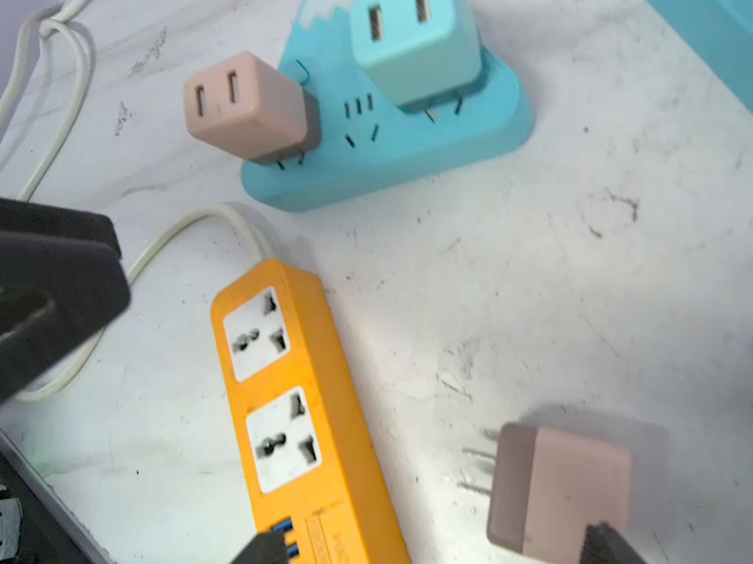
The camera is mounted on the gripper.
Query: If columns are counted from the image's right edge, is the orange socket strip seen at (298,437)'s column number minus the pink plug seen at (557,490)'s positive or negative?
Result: positive
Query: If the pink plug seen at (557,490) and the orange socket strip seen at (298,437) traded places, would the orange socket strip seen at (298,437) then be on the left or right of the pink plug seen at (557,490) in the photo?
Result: right
